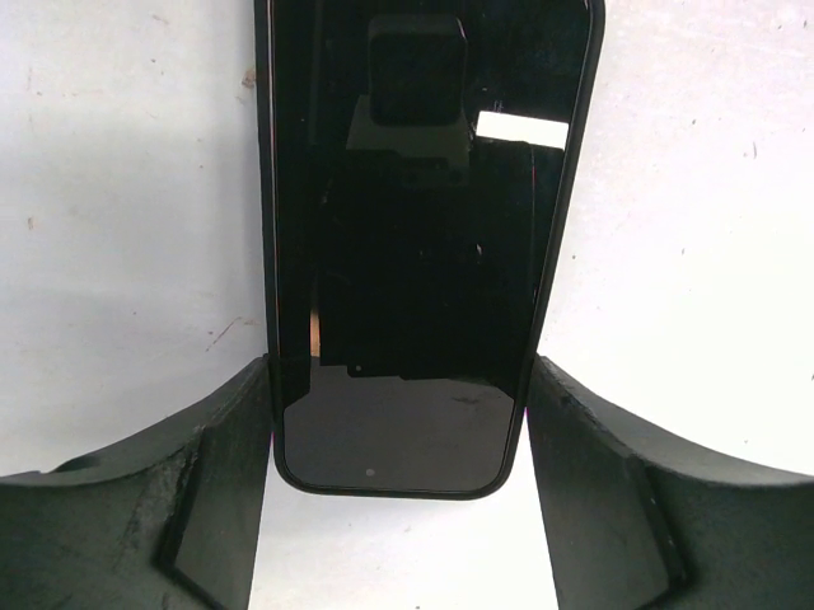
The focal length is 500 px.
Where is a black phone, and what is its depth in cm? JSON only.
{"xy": [422, 123], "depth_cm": 11.9}
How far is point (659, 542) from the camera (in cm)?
6.8
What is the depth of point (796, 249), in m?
0.159
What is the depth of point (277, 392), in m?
0.139
